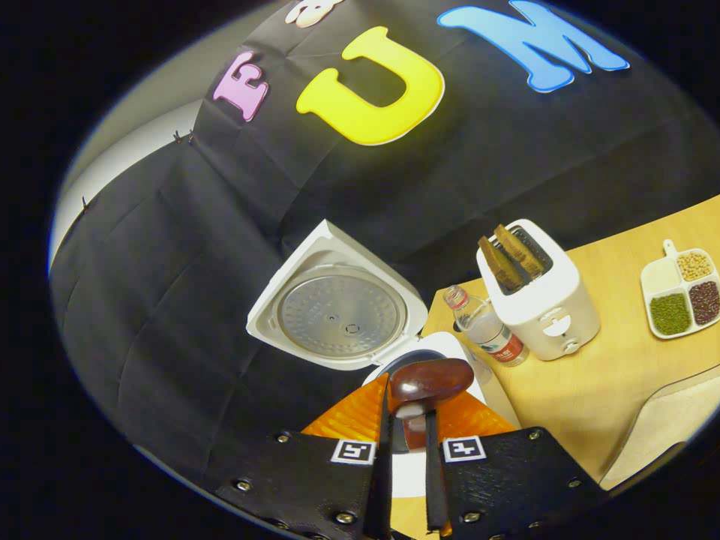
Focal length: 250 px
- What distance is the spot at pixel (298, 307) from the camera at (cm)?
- Looks like 33.8 cm.
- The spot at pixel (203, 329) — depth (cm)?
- 75.0 cm from the camera.
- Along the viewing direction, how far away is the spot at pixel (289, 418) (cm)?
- 85.7 cm.
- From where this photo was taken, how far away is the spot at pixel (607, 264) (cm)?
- The spot at pixel (607, 264) sits about 27.6 cm away.
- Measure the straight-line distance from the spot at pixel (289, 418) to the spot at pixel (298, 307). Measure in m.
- Somewhere around 0.899 m.
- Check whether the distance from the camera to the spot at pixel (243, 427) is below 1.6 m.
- yep
